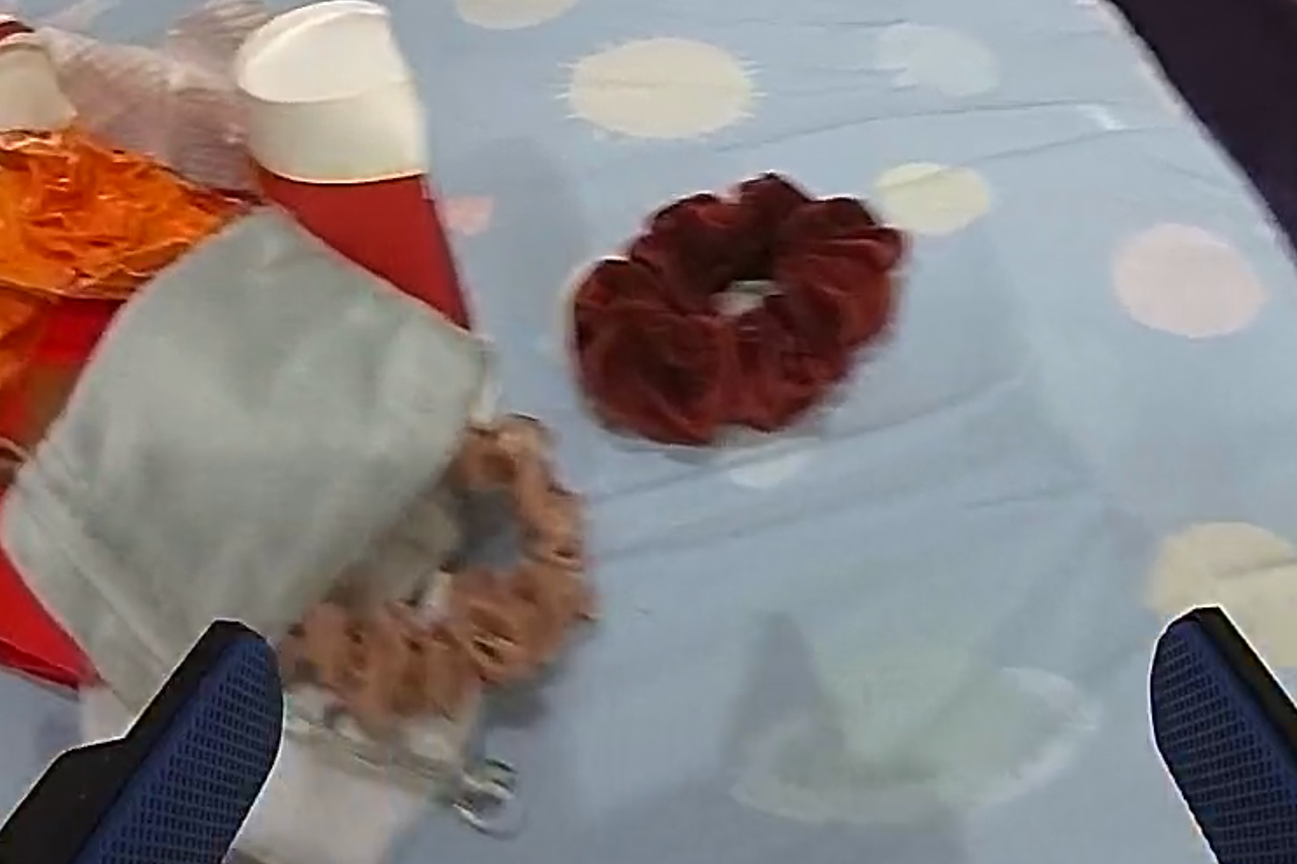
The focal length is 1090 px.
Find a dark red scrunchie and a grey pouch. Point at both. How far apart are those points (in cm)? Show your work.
Dark red scrunchie: pixel (679, 360), depth ~ 23.2 cm
Grey pouch: pixel (262, 407), depth ~ 19.1 cm
Offset in the image plane ~ 7.8 cm
Depth offset = 23.2 - 19.1 = 4.1 cm
Total distance = sqrt(offset in the image plane**2 + depth offset**2) = sqrt(7.8**2 + 4.1**2) = 8.8 cm
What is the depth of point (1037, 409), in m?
0.257
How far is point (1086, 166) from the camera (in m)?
0.328
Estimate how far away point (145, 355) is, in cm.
19.4
